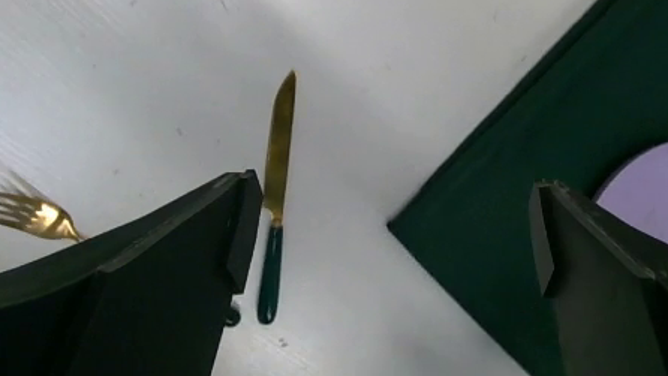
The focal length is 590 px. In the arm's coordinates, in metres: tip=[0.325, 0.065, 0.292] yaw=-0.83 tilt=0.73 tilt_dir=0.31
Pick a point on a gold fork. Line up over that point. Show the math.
Gold fork: at (20, 208)
Where the gripper would land: (263, 59)
Offset right in the picture: about -0.160 m
Offset up in the picture: about -0.092 m
Picture right, in the arm's axes = (cos(yaw), sin(yaw)) = (cos(-0.83), sin(-0.83)) = (0.675, -0.738)
Picture up, in the arm's axes = (-sin(yaw), cos(yaw)) = (0.738, 0.675)
Move = offset right * picture right + offset up * picture up = -0.160 * (0.675, -0.738) + (-0.092) * (0.738, 0.675) = (-0.176, 0.056) m
Target = tip + move = (0.325, 0.065) + (-0.176, 0.056) = (0.149, 0.121) m
Distance to move = sqrt((-0.176)^2 + 0.056^2) = 0.185 m
Lined up to begin with (within 0.02 m)? 0.185 >= 0.02, so no
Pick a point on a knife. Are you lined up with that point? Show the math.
Knife: at (283, 111)
Where the gripper would land: (263, 59)
Offset right in the picture: about 0.012 m
Offset up in the picture: about -0.038 m
Picture right, in the arm's axes = (cos(yaw), sin(yaw)) = (cos(-0.83), sin(-0.83)) = (0.675, -0.738)
Picture up, in the arm's axes = (-sin(yaw), cos(yaw)) = (0.738, 0.675)
Move = offset right * picture right + offset up * picture up = 0.012 * (0.675, -0.738) + (-0.038) * (0.738, 0.675) = (-0.020, -0.035) m
Target = tip + move = (0.325, 0.065) + (-0.020, -0.035) = (0.305, 0.030) m
Distance to move = sqrt((-0.020)^2 + (-0.035)^2) = 0.040 m
Lined up (within 0.02 m)? 0.040 >= 0.02, so no
